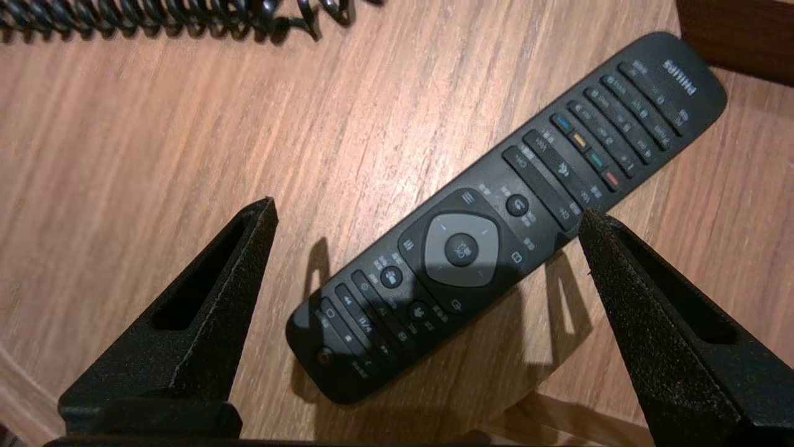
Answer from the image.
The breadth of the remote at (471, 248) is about 4.9 centimetres.
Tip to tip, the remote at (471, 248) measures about 20.4 centimetres.
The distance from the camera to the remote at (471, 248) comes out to 16.3 centimetres.
